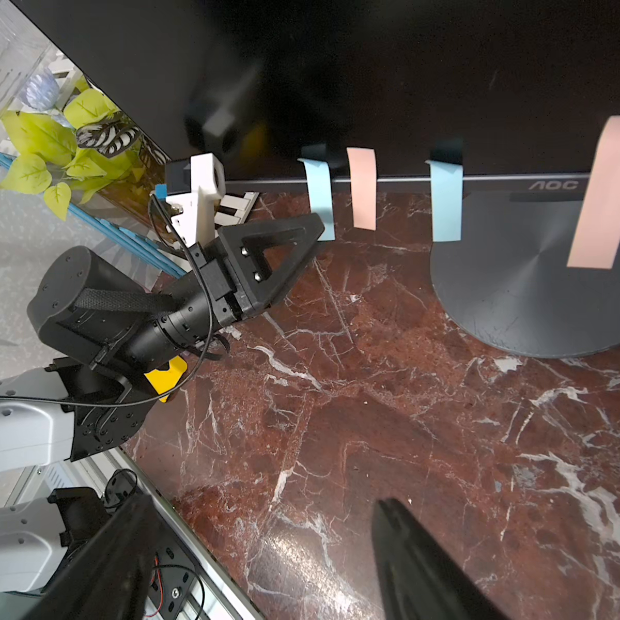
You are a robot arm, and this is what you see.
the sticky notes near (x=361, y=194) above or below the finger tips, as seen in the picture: above
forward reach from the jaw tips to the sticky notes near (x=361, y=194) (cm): 23
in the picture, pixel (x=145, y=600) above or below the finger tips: below
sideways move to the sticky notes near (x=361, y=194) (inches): right by 3
